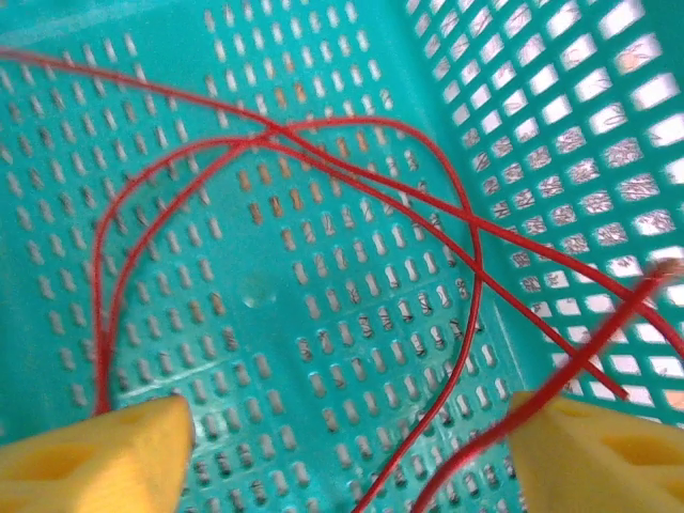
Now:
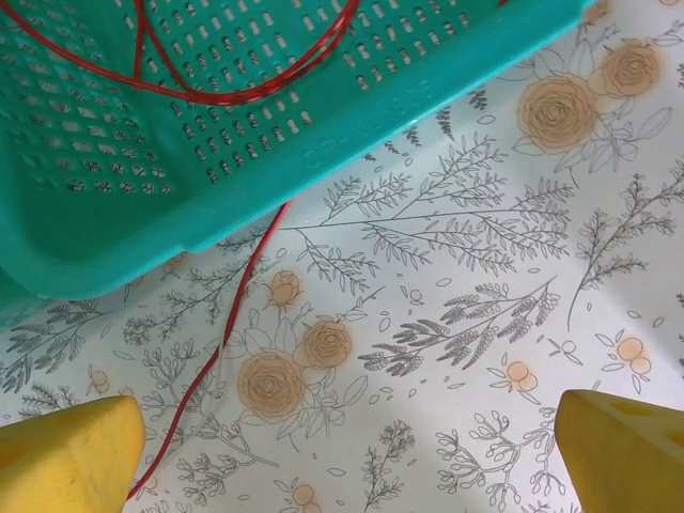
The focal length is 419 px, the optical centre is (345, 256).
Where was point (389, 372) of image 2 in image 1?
out of view
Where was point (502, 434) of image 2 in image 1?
out of view
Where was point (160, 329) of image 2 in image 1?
out of view
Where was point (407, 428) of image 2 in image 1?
out of view
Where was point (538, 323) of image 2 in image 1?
out of view
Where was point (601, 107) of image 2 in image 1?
out of view
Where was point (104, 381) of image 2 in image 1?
out of view
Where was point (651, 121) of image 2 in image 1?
out of view
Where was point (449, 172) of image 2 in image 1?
out of view
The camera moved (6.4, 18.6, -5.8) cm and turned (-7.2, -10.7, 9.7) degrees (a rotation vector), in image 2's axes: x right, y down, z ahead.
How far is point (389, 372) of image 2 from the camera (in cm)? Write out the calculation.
Match in image 1: out of view, so can't triangulate
Depth ≈ 23.1 cm
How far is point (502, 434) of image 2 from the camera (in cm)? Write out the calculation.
Match in image 1: out of view, so can't triangulate
Depth ≈ 22.4 cm
